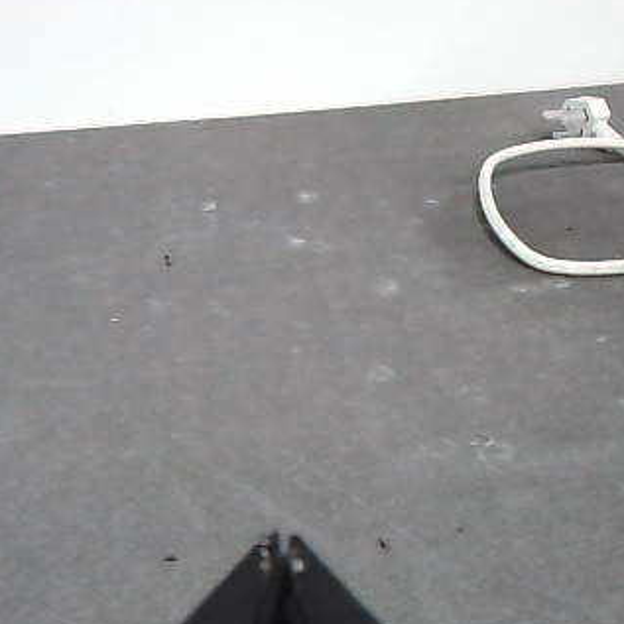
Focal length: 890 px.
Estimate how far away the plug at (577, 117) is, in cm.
60.2
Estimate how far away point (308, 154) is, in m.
0.656
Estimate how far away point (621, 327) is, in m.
0.422
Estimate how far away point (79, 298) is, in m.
0.477
